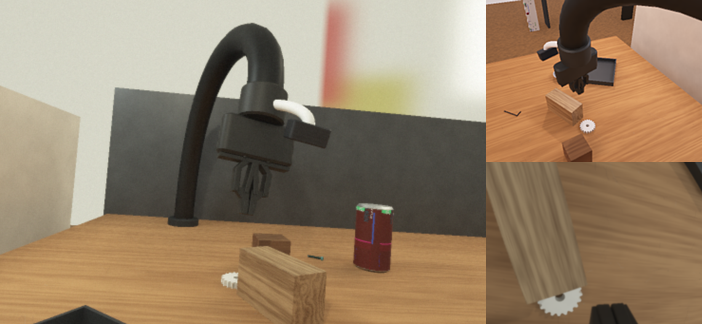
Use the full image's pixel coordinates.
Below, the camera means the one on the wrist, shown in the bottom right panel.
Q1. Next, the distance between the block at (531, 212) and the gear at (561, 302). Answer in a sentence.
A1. The vector from the block at (531, 212) to the gear at (561, 302) has a length of 4.6in.

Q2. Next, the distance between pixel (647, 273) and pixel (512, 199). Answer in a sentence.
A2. The vector from pixel (647, 273) to pixel (512, 199) has a length of 7.2in.

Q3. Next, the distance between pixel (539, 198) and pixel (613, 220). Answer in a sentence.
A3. The vector from pixel (539, 198) to pixel (613, 220) has a length of 4.1in.

